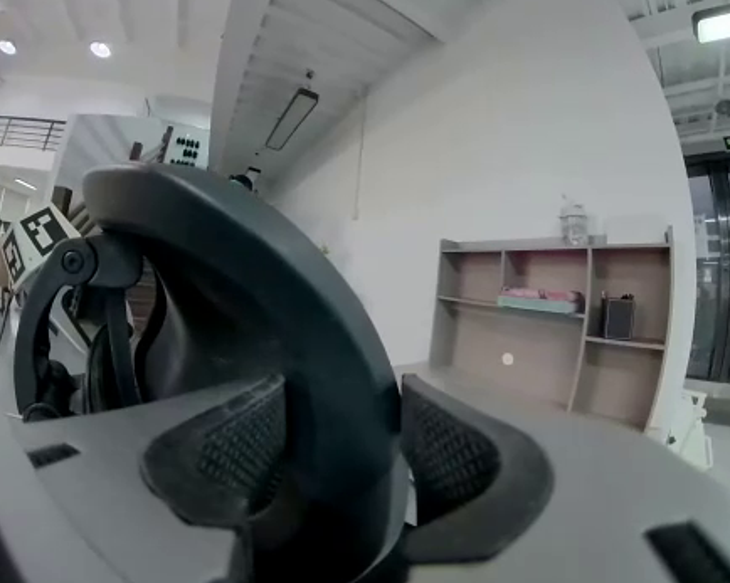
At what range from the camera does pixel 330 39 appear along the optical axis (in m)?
1.28

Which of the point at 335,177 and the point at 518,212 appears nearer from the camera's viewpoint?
the point at 518,212

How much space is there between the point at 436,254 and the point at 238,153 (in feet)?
10.69

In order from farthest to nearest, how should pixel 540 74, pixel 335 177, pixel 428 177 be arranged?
pixel 335 177
pixel 428 177
pixel 540 74

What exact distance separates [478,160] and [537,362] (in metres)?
1.11

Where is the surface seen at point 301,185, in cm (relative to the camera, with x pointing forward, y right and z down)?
(288.4, -77.7, -130.7)

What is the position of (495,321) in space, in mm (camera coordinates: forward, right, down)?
(1151, 614, 154)

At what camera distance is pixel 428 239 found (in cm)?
159.4

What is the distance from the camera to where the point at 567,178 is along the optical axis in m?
0.93

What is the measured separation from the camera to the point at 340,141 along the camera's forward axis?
2321 mm

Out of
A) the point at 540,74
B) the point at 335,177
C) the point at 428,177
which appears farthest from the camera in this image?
the point at 335,177

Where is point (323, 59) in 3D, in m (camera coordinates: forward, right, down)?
(1.482, -0.296, -1.822)

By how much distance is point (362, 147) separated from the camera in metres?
2.09

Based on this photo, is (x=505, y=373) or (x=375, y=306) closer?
(x=505, y=373)

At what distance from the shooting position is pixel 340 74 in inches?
65.31

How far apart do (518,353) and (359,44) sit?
220.1 centimetres

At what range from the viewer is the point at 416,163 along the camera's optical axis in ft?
5.41

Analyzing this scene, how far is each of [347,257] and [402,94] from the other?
1.49 metres

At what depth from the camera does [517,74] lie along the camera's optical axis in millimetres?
1025

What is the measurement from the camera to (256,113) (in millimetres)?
2171

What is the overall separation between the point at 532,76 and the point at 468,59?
1.782ft

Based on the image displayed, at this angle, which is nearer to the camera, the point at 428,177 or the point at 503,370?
the point at 503,370

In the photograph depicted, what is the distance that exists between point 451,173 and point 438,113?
1.649ft
